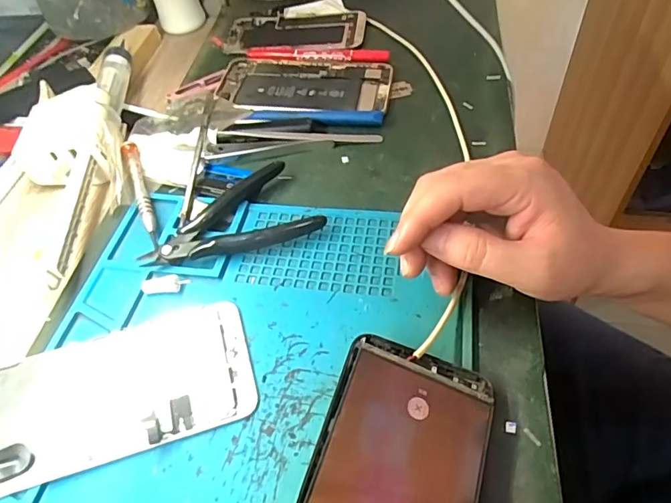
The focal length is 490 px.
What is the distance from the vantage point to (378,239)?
328 millimetres

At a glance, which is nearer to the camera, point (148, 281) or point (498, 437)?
point (498, 437)

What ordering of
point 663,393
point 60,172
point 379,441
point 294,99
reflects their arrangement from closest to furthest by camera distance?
1. point 379,441
2. point 60,172
3. point 294,99
4. point 663,393

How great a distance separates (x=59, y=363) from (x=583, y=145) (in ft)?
3.798

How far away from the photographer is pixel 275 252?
0.329 metres

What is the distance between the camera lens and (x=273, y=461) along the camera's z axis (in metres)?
0.245

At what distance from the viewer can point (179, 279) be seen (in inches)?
12.41

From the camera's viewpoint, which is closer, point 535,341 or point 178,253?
point 535,341

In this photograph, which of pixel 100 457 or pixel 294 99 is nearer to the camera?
pixel 100 457

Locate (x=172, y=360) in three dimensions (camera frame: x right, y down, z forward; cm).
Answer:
(-9.4, 6.3, 28.2)

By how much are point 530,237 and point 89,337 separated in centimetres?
25.8

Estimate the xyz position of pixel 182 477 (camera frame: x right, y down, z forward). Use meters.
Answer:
(-0.076, 0.112, 0.243)

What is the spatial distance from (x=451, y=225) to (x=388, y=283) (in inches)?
2.70

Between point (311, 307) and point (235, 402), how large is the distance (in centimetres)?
7.1

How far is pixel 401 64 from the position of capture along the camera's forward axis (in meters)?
0.455

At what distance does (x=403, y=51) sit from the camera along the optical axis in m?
0.469

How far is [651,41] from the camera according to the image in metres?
0.812

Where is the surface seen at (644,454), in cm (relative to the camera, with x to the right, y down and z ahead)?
(29.1, 19.1, 46.1)

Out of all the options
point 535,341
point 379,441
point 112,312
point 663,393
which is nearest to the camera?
point 379,441

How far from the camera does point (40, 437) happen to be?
255 millimetres

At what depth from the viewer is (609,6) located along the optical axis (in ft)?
3.086

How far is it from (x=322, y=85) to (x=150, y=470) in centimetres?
33.1

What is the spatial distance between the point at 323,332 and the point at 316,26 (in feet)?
1.198
